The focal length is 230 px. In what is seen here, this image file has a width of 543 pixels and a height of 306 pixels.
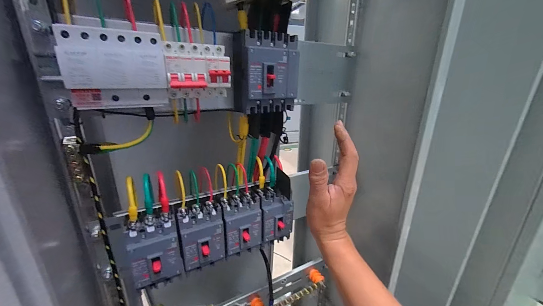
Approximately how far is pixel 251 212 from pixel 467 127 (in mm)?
530

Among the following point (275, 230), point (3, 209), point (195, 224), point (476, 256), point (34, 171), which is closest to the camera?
point (3, 209)

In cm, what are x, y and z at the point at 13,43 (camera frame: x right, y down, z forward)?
(-30.6, -12.9, 27.3)

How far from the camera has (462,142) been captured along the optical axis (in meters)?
0.54

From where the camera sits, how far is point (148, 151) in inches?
22.87

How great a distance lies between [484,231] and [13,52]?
99.2cm

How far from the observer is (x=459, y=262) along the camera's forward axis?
0.57 m

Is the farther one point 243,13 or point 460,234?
point 460,234

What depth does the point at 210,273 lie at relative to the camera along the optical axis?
89.0 centimetres

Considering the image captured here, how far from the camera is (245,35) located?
1.171 ft

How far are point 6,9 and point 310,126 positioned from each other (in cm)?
63.5

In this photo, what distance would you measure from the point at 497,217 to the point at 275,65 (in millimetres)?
677

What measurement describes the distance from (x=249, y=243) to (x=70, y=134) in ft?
1.16

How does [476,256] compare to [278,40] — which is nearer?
[278,40]

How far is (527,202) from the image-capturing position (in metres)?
0.53

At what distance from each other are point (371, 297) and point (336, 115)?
1.341 ft

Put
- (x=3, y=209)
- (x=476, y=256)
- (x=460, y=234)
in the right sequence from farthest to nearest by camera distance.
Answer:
(x=476, y=256)
(x=460, y=234)
(x=3, y=209)

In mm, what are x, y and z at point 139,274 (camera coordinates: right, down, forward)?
(-214, 197, 373)

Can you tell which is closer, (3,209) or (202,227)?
(3,209)

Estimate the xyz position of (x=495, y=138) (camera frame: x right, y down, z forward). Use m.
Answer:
(0.489, -0.032, 0.502)

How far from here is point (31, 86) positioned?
29.6cm

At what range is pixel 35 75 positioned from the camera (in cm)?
29.9

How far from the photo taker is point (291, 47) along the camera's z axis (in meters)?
0.40
